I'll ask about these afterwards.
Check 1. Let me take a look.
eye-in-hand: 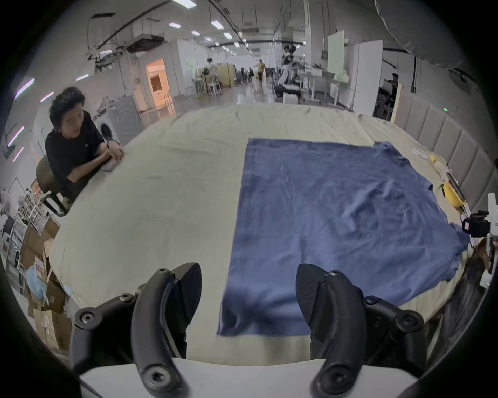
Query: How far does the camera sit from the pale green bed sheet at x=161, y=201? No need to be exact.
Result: about 28 centimeters
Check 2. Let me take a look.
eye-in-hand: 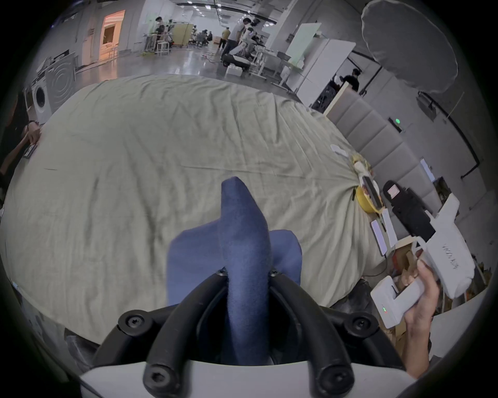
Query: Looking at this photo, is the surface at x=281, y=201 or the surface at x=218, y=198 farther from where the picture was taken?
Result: the surface at x=281, y=201
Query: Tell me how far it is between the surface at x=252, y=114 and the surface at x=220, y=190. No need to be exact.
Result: about 42 centimeters
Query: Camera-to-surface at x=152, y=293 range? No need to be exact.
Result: about 17 centimeters
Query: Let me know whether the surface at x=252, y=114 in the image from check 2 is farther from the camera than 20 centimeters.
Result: yes
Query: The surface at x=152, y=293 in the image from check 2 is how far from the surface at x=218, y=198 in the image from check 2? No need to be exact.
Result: about 22 centimeters
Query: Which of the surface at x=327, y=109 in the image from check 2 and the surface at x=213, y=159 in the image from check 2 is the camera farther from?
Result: the surface at x=327, y=109 in the image from check 2
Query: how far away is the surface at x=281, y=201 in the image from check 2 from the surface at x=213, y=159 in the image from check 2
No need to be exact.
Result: about 20 centimeters
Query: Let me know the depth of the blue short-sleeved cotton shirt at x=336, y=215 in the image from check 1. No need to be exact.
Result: about 24 centimeters
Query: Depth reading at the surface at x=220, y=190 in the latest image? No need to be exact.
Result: about 32 centimeters
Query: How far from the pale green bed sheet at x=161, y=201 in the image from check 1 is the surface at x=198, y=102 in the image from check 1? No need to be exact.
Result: about 491 centimeters
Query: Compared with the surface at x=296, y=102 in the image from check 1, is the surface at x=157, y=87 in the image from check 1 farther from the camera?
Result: yes
